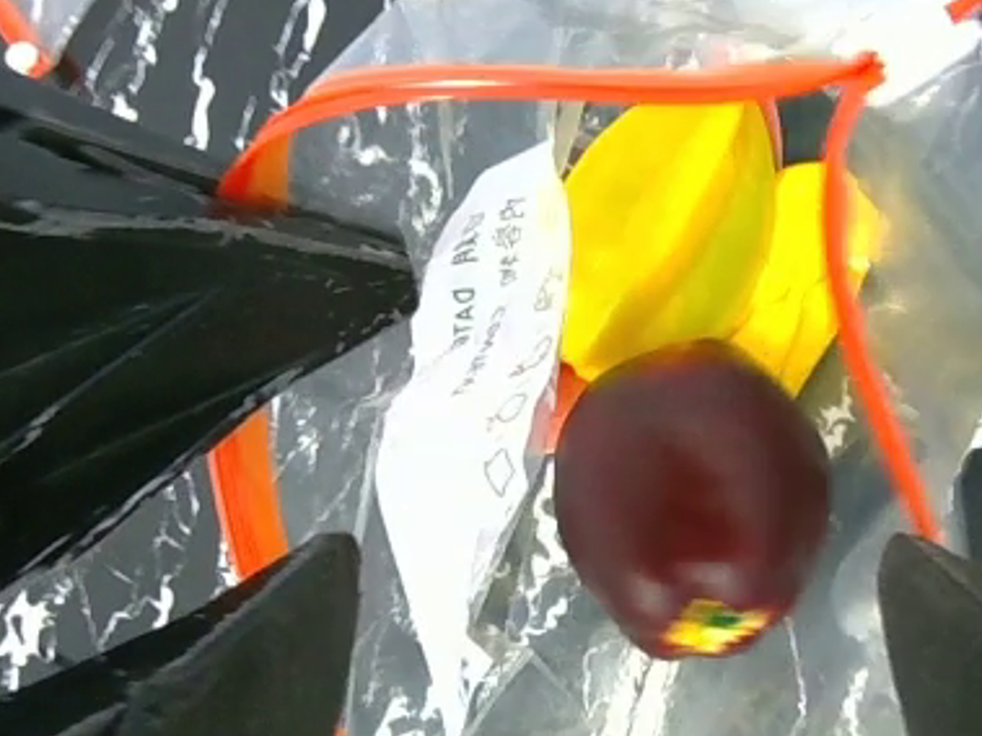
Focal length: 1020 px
Camera distance of the dark red apple? Tell me briefly.
Approximately 9.8 inches.
Give the horizontal offset in the image from the fingertips to the dark red apple. Tell me briefly.
For the dark red apple: 0.7 inches right.
